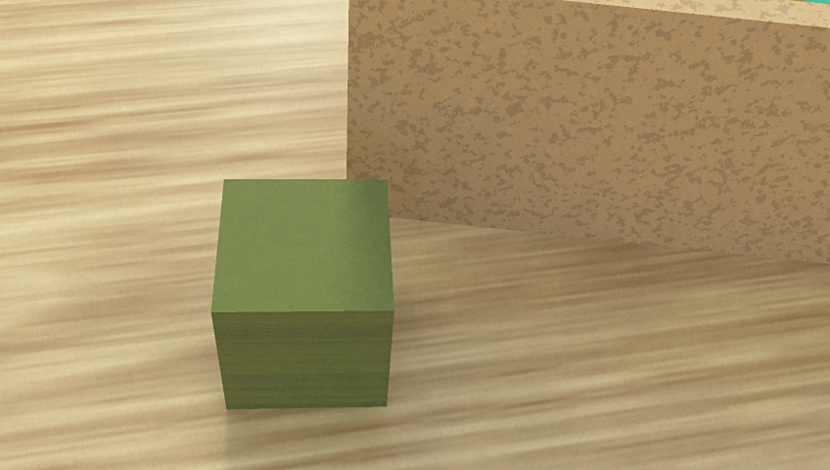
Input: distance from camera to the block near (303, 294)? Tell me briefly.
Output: Roughly 0.200 m from the viewpoint.
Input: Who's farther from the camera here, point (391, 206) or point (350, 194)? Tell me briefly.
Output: The more distant is point (391, 206).
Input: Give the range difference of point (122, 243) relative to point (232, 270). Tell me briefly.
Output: Point (122, 243) sits 0.051 m further back.
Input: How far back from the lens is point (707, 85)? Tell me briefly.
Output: Point (707, 85) sits about 0.223 m away.
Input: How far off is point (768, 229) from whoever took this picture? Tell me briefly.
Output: 0.257 m.
